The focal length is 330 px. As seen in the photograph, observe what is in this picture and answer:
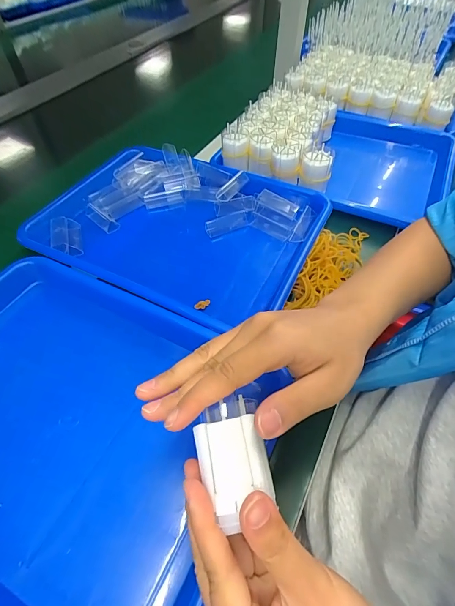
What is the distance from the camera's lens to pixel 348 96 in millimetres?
587

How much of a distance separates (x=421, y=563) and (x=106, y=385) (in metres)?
0.309

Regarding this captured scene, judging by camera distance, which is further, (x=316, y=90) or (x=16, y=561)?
(x=316, y=90)

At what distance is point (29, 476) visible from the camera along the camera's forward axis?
0.879 feet

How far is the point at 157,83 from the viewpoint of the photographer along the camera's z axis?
1.267 meters

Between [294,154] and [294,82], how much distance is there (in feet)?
0.780

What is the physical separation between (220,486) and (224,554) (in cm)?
2.9

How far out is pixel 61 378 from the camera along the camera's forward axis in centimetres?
32.5

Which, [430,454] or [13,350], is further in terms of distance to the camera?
[13,350]

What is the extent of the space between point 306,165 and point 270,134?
7.4cm

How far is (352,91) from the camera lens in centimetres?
58.0

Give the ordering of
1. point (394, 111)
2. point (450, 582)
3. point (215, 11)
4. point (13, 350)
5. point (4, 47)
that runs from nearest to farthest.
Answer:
1. point (450, 582)
2. point (13, 350)
3. point (394, 111)
4. point (4, 47)
5. point (215, 11)

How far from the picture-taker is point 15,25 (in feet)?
3.508

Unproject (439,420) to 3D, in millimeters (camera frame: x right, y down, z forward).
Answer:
(168, 93, 264)

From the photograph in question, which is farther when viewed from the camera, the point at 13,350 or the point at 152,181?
the point at 152,181

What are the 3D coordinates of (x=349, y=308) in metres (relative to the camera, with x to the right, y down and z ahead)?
(0.092, 0.004, 0.250)

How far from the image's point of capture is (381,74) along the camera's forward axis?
60.4 centimetres

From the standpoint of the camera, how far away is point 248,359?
0.191 m

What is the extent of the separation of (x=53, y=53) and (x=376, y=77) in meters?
1.223

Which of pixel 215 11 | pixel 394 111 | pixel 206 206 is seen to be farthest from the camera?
pixel 215 11

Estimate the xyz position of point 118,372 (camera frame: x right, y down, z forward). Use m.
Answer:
(-0.106, 0.067, 0.325)

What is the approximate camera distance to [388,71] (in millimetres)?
620

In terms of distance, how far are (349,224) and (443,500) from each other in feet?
1.118
